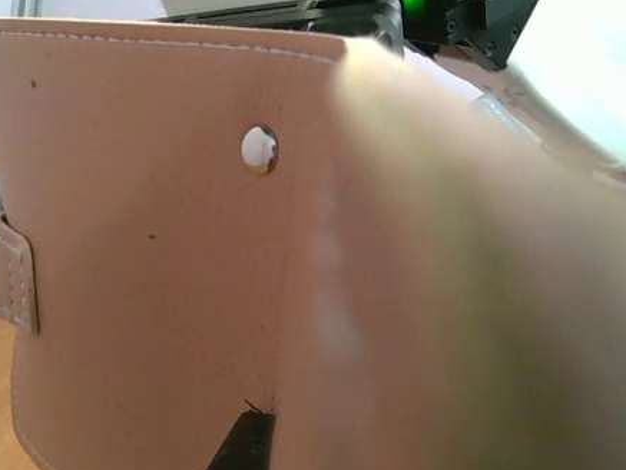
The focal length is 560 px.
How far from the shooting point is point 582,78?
0.33 meters

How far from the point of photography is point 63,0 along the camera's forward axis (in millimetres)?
816

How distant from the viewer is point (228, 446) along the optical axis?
77mm

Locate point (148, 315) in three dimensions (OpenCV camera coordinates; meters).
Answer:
(-0.033, 0.016, 0.109)

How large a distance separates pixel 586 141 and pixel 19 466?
56.7 cm

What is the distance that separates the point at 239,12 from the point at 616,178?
329mm

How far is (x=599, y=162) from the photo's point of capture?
38.7cm

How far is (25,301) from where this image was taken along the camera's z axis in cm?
12.0

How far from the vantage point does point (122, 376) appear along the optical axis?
0.12 m

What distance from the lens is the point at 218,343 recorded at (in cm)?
10.3

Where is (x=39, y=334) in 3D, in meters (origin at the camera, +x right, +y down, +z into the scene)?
(-0.062, 0.022, 0.122)

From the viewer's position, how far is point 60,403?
0.12 meters

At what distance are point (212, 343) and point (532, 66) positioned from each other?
261 millimetres

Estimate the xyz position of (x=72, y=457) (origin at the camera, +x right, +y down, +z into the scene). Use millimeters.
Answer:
(-56, 52, 126)

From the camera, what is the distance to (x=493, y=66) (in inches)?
10.96

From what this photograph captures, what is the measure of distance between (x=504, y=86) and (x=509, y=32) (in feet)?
0.19

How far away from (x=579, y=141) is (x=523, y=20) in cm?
13.3
